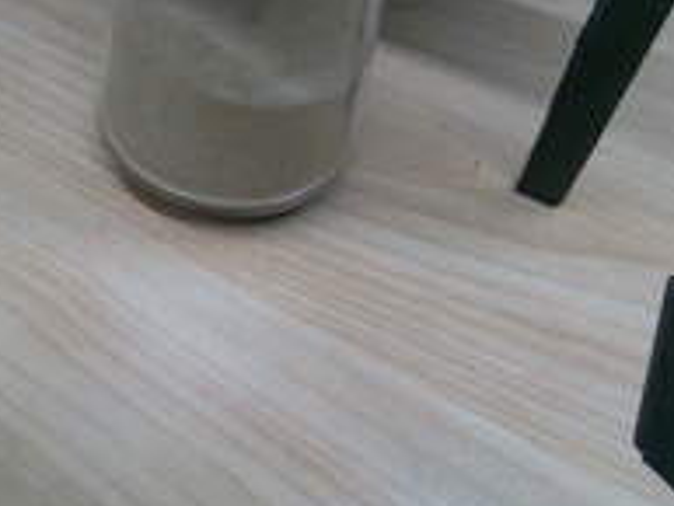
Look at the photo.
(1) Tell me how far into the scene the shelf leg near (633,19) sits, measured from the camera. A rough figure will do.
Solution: Somewhere near 6 in.
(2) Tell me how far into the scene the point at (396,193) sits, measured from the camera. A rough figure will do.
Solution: Somewhere near 7 in.
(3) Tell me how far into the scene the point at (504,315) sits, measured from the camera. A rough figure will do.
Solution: Somewhere near 6 in.
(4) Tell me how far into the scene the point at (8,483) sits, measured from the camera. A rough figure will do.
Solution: Somewhere near 4 in.
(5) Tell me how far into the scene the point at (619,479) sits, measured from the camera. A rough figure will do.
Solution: Somewhere near 5 in.
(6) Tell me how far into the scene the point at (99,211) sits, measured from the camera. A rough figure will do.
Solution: Somewhere near 6 in.
